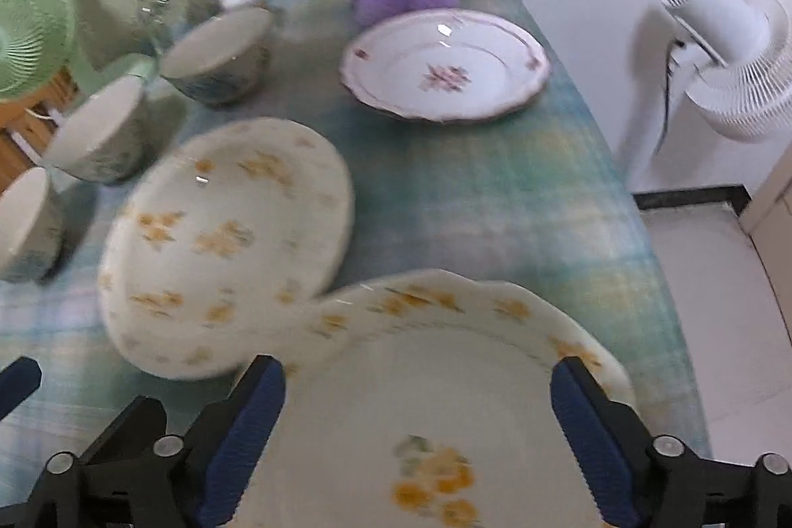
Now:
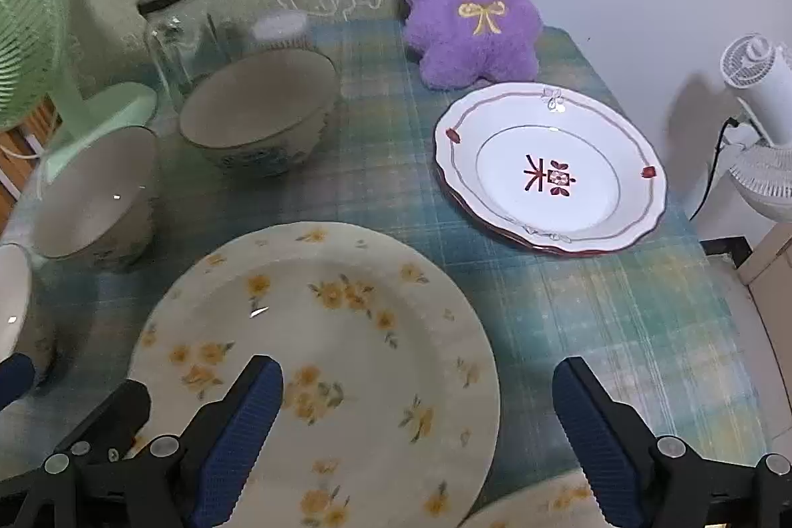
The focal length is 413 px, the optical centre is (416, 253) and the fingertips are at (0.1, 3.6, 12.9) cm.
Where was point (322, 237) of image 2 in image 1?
[249, 128]
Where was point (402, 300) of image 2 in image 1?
[296, 163]
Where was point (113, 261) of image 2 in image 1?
[110, 169]
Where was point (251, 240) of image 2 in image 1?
[202, 138]
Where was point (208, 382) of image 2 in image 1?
[163, 239]
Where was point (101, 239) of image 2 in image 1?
[100, 148]
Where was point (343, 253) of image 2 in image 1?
[261, 136]
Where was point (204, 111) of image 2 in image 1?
[177, 57]
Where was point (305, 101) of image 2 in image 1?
[244, 39]
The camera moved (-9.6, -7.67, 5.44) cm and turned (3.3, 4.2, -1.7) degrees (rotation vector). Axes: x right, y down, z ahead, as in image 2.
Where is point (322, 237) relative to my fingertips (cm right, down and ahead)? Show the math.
Same point in image 1: (249, 128)
Lens distortion: too large to triangulate
Estimated depth ≈ 23.7 cm
Right of the camera = (x - centre x) * depth / focal length = (322 - 416) * 23.7 / 413 = -5.4 cm
Down from the camera = (y - centre y) * depth / focal length = (237 - 253) * 23.7 / 413 = -0.9 cm
From the fingertips = (right, down, depth) - fingertips = (-5.4, -0.9, 23.7) - (0.1, 3.6, 12.9) = (-5.5, -4.5, 10.8) cm
Would the fingertips close on that exact spot? no
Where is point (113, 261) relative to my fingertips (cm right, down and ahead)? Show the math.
Same point in image 1: (110, 169)
Lens distortion: too large to triangulate
Estimated depth ≈ 22.8 cm
Right of the camera ≈ -20.9 cm
Down from the camera ≈ 0.6 cm
From the fingertips = (right, down, depth) - fingertips = (-20.9, 0.6, 22.8) - (0.1, 3.6, 12.9) = (-21.0, -3.0, 9.9) cm
Would the fingertips close on that exact spot? no
